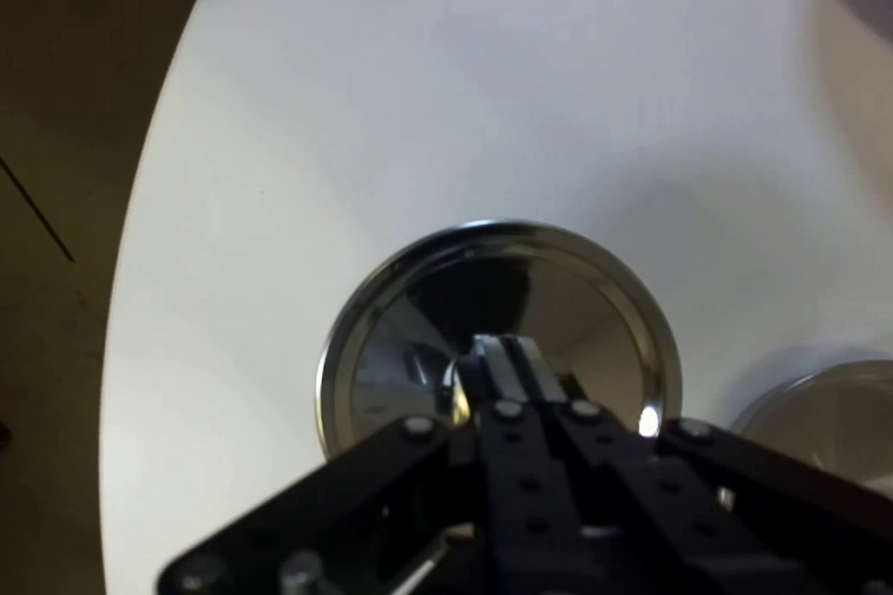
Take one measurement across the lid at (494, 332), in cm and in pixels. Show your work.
Real size ≈ 9.9 cm
Endpoints: (326, 344), (666, 321)
Size in the image = √((666 − 326)² + (344 − 321)²) = 341 px
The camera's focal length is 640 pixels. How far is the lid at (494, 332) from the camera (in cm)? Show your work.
Distance = focal length × real size ÷ size in the image = 640 × 9.9 ÷ 341 = 18.6 cm
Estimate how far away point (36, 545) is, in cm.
116.4
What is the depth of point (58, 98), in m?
1.123
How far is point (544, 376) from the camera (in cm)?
14.7
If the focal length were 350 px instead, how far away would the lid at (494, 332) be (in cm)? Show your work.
Distance = focal length × real size ÷ size in the image = 350 × 9.9 ÷ 341 = 10.2 cm
